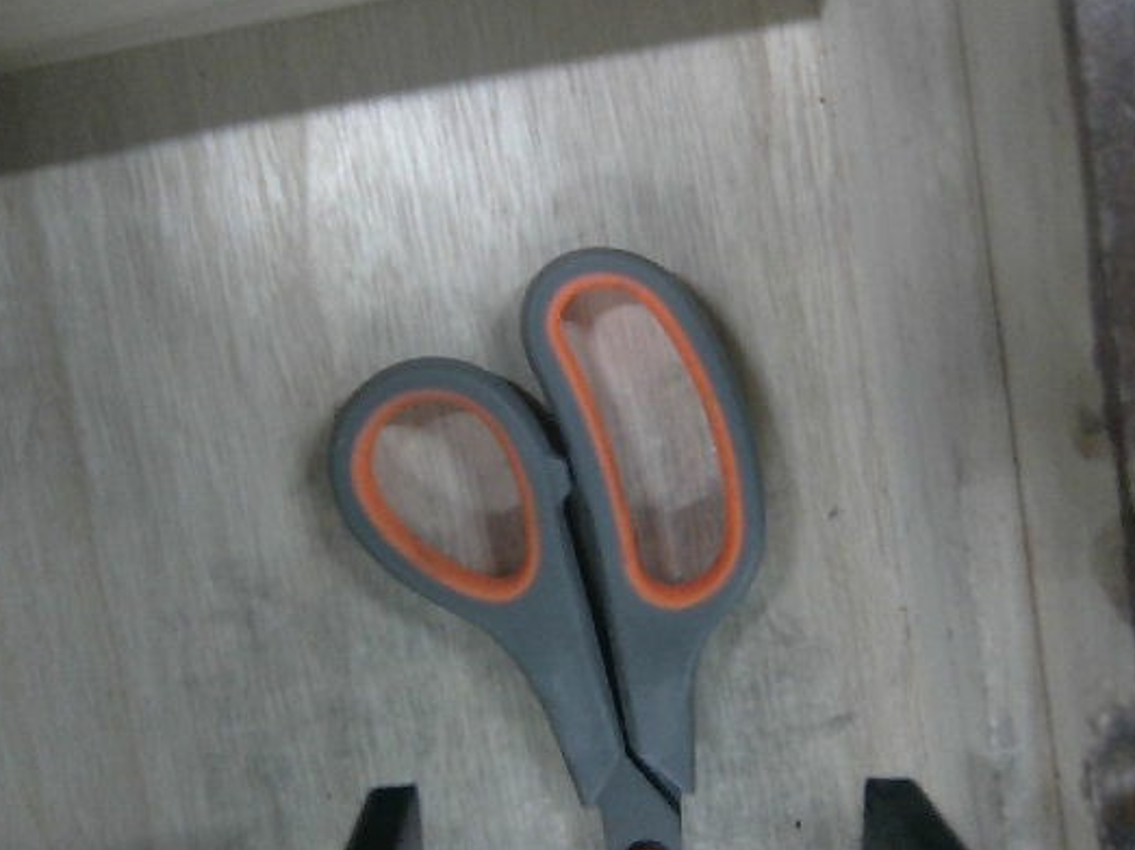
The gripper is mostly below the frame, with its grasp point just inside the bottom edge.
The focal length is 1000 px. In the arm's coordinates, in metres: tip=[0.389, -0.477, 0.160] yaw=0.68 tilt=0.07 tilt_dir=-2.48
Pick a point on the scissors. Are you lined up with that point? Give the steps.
Scissors: pixel (606, 629)
Going straight down, the gripper lands at: (641, 748)
Error right in the image ≈ -0.007 m
Error up in the image ≈ 0.023 m
Image right, in the arm's axes = (cos(yaw), sin(yaw)) = (cos(0.68), sin(0.68)) = (0.778, 0.629)
Image up, in the arm's axes = (-sin(yaw), cos(yaw)) = (-0.629, 0.778)
Move = error right · image right + error up · image up = -0.007 · (0.778, 0.629) + 0.023 · (-0.629, 0.778) = (-0.020, 0.013) m
New position = tip + move = (0.389, -0.477) + (-0.020, 0.013) = (0.369, -0.464) m
Distance to move = √((-0.020)² + 0.013²) = 0.024 m
Lined up (within 0.02 m)? 0.024 ≥ 0.02, so no
